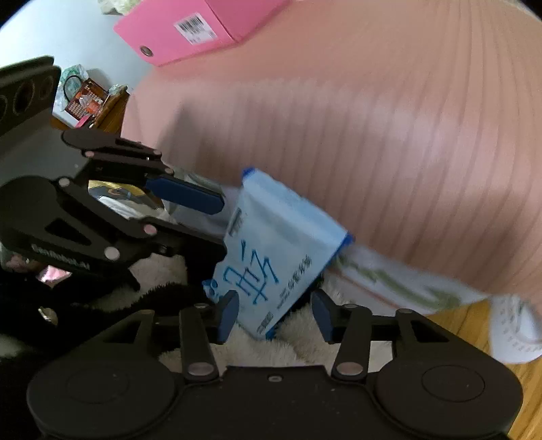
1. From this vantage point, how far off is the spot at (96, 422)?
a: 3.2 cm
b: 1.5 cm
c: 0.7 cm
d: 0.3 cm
a
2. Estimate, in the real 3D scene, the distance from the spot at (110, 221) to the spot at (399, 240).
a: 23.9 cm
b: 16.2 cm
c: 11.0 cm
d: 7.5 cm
b
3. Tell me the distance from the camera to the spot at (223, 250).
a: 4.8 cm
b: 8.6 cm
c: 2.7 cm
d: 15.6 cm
d
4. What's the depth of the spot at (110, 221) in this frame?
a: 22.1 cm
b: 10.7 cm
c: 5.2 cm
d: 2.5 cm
b
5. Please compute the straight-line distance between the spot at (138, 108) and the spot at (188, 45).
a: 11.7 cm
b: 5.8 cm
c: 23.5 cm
a
